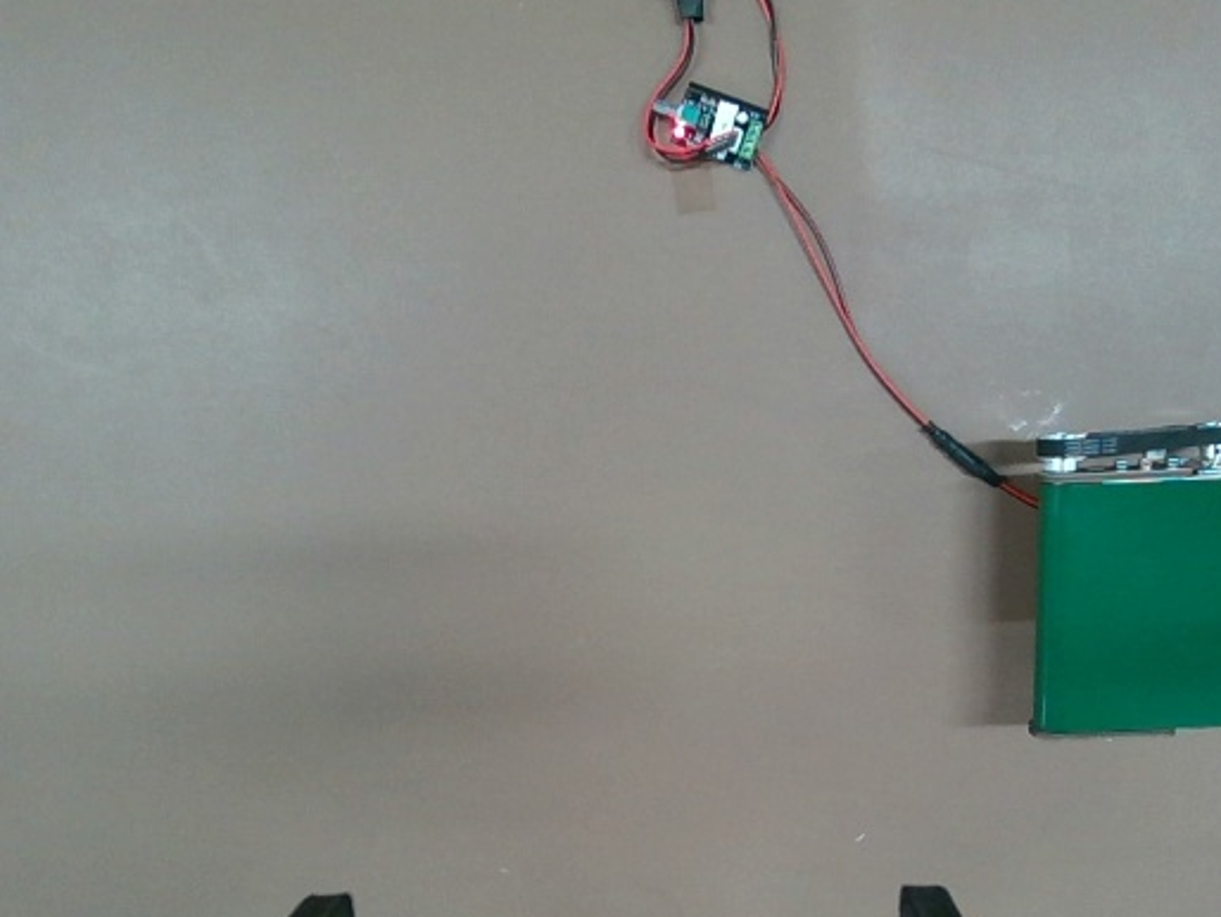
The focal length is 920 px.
What would a ruler say the small circuit board at (x=718, y=119) is, lengthwise?
Answer:
5.1 cm
Find the depth of the small circuit board at (x=718, y=119).
Answer:
52.9 cm
will need to grip the small circuit board at (x=718, y=119), how wide is it
Answer:
3.2 cm
